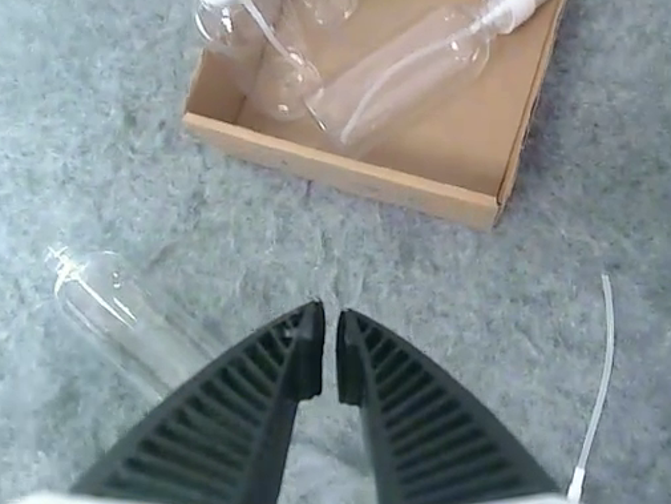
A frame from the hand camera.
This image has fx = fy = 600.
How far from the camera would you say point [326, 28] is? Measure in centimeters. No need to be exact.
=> 34
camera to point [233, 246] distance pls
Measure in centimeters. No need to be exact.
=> 33
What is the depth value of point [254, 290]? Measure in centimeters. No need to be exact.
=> 32
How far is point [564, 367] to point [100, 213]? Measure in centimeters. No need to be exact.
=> 26
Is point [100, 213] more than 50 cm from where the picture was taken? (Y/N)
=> N
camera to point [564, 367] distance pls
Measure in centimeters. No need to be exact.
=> 28
